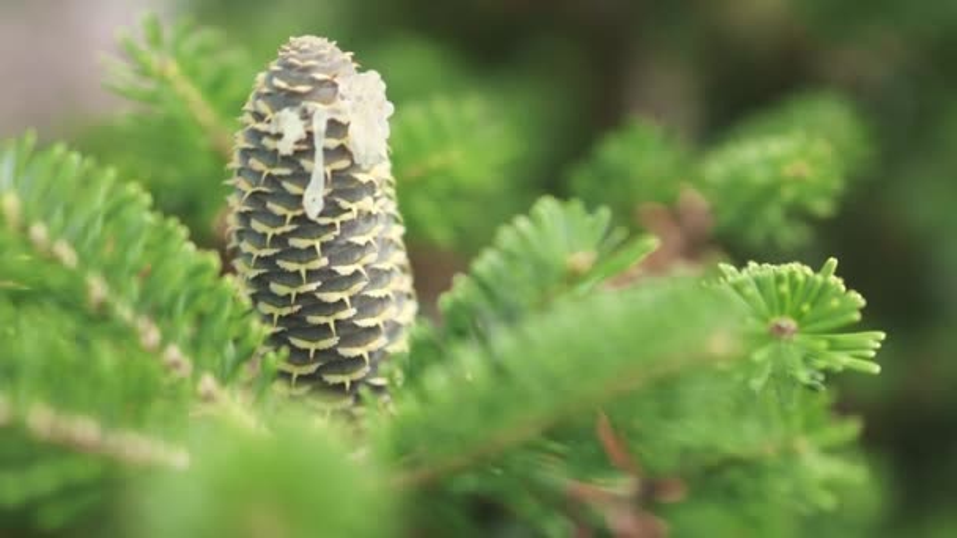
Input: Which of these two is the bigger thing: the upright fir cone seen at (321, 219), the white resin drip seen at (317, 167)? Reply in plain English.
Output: the upright fir cone
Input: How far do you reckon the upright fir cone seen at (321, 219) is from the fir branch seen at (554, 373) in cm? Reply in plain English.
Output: Best guess: 6.3 centimeters.
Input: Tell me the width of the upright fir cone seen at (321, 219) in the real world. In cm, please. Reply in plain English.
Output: I'd estimate 2.8 centimeters.
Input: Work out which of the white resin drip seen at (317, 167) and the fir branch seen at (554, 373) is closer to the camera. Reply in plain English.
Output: That would be the fir branch.
